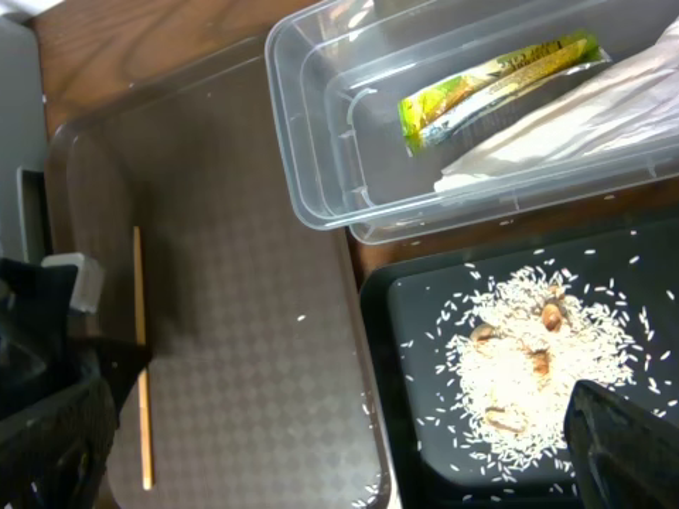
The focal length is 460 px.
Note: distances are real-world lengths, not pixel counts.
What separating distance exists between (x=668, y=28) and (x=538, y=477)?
11.61 inches

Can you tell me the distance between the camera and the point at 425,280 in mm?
339

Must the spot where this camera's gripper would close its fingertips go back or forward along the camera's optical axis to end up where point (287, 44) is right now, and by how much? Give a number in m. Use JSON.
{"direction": "forward", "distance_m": 0.181}

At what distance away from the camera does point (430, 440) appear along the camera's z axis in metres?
0.33

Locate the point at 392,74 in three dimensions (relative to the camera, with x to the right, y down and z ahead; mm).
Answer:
(40, -137, 347)

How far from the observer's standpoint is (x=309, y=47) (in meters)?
0.29

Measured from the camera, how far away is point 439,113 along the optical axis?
0.32 meters

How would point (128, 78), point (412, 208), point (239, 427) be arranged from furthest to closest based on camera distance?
point (128, 78) > point (239, 427) > point (412, 208)

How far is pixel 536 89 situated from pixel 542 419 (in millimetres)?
218

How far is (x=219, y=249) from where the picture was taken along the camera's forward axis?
1.307 feet

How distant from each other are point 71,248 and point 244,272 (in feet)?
0.65

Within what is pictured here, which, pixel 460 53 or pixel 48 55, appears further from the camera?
pixel 48 55

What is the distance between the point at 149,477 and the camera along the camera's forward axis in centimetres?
41.6

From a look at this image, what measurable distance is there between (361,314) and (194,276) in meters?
0.16

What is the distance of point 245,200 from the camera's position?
1.282 ft

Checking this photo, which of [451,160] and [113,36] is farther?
[113,36]

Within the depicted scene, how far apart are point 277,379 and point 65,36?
420 mm

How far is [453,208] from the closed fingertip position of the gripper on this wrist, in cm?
25.2

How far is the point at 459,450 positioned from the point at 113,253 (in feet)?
1.15

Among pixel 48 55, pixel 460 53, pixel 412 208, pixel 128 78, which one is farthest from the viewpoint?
pixel 48 55

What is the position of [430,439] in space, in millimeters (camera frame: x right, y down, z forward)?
(66, 134, 334)

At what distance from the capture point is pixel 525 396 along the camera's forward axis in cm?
31.0

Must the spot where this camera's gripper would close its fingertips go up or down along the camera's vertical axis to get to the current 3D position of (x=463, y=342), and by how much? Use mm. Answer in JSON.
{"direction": "down", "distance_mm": 29}

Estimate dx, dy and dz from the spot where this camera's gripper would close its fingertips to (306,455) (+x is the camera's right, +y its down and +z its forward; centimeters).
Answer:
(-2.5, 12.6, 27.0)

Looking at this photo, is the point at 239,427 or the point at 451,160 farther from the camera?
the point at 239,427

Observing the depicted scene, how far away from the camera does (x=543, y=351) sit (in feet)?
1.01

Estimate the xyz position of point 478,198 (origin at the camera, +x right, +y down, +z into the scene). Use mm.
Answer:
(94, -38, 310)
